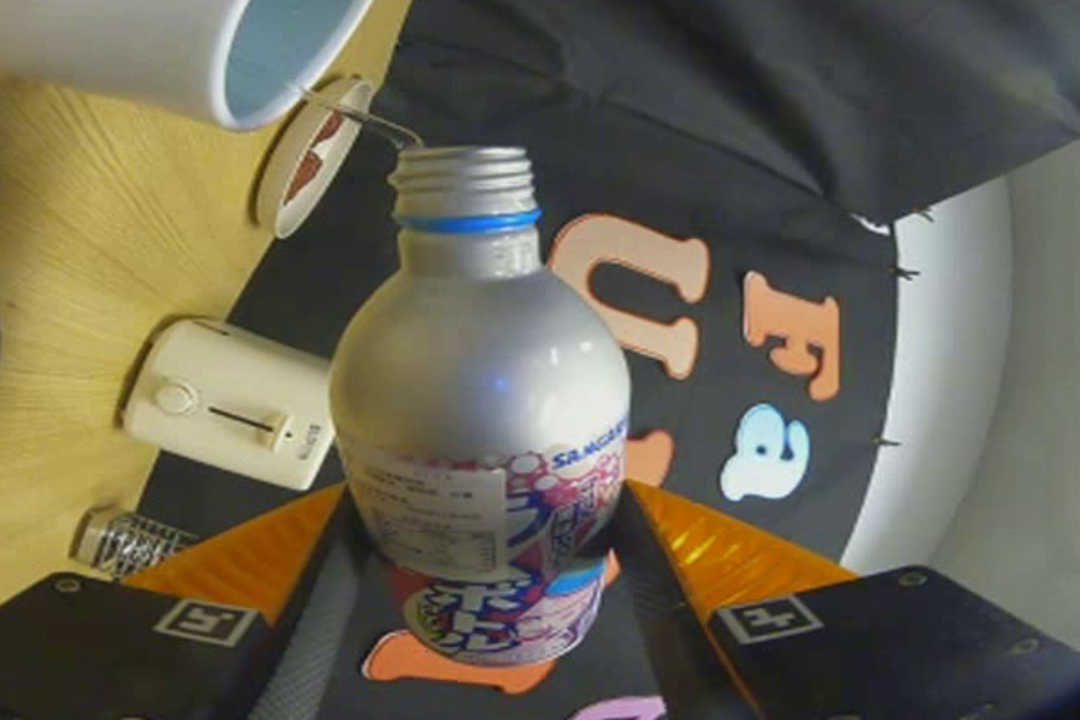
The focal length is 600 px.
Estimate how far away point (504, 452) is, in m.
0.10
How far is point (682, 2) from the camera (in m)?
0.77
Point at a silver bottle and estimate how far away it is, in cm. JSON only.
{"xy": [478, 379], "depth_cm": 10.1}
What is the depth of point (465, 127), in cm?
95.4
